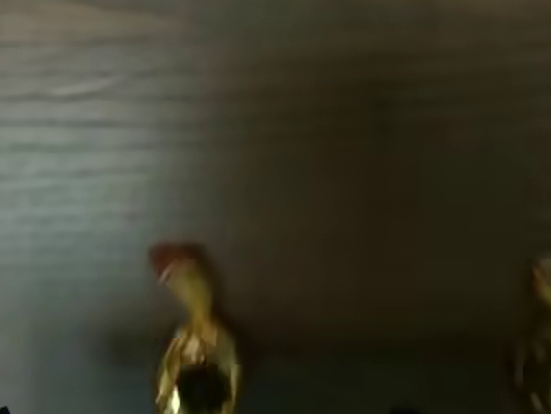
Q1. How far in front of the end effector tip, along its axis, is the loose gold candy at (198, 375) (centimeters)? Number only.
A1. 2.0

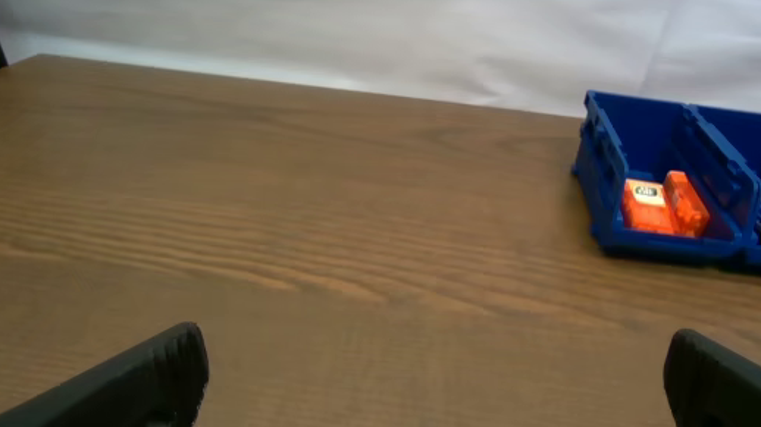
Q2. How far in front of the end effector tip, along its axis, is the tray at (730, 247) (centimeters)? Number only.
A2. 23.8

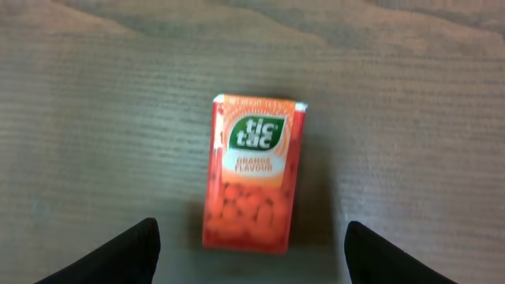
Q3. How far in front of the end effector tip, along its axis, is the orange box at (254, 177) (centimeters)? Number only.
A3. 1.6

